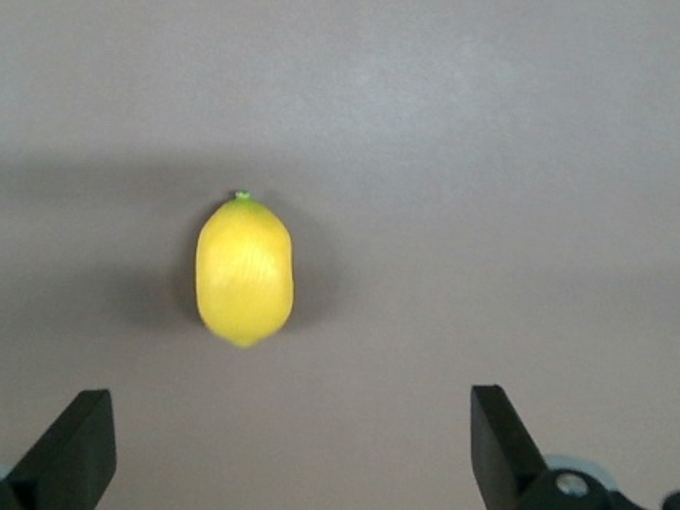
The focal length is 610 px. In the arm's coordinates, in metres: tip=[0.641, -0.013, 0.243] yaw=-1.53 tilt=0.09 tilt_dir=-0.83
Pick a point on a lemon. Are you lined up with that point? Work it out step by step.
Lemon: pixel (244, 242)
Going straight down, the gripper lands at: (288, 254)
Gap right in the image: about -0.026 m
Gap up in the image: about 0.010 m
Image right, in the arm's axes = (cos(yaw), sin(yaw)) = (cos(-1.53), sin(-1.53)) = (0.041, -0.999)
Image up, in the arm's axes = (-sin(yaw), cos(yaw)) = (0.999, 0.041)
Move = gap right * image right + gap up * image up = -0.026 * (0.041, -0.999) + 0.010 * (0.999, 0.041) = (0.009, 0.026) m
Target = tip + move = (0.641, -0.013) + (0.009, 0.026) = (0.650, 0.013) m
Distance to move = sqrt(0.009^2 + 0.026^2) = 0.028 m
Lined up (within 0.02 m)? 0.028 >= 0.02, so no
